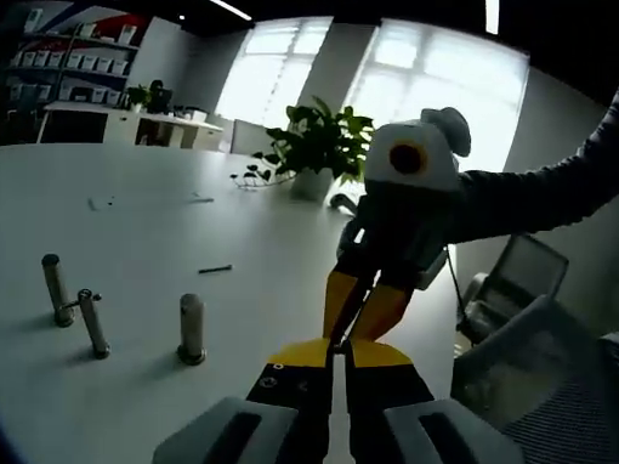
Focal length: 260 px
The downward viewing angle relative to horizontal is 19°.
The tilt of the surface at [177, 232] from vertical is 90°.
